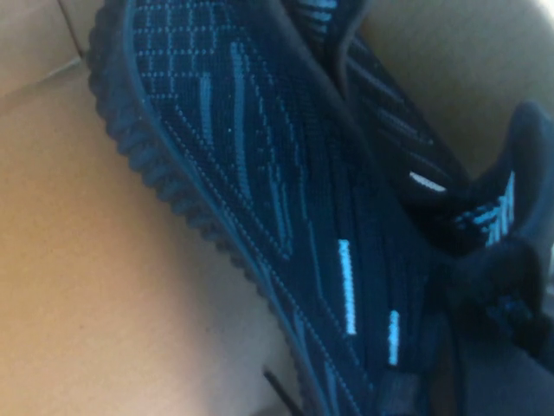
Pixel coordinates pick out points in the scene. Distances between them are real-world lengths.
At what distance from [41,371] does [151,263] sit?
0.192ft

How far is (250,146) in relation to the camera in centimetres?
13.9

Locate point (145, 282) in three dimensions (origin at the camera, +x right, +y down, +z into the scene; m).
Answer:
(-0.051, 0.028, 0.214)

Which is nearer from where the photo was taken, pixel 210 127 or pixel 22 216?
pixel 210 127

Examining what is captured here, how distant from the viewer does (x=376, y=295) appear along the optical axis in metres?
0.12

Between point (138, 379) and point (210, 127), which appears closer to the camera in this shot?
point (210, 127)

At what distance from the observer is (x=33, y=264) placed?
0.689 ft

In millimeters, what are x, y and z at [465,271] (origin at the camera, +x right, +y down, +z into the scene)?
(40, 12, 108)

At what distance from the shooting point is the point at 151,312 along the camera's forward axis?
0.696ft

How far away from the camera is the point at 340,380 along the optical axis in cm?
11.6

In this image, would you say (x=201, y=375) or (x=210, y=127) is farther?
(x=201, y=375)

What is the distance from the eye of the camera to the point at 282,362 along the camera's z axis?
0.712 feet

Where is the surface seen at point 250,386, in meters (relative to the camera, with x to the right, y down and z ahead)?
(-0.008, 0.071, 0.214)

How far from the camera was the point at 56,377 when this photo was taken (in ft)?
0.67

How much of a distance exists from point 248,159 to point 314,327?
46mm

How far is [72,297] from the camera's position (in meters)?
0.21

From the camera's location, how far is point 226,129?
13.9cm

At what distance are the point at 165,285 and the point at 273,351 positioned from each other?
0.173ft

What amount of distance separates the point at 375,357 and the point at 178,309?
0.382ft

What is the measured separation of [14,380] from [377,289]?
0.16 m

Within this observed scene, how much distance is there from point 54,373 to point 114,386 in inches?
0.94
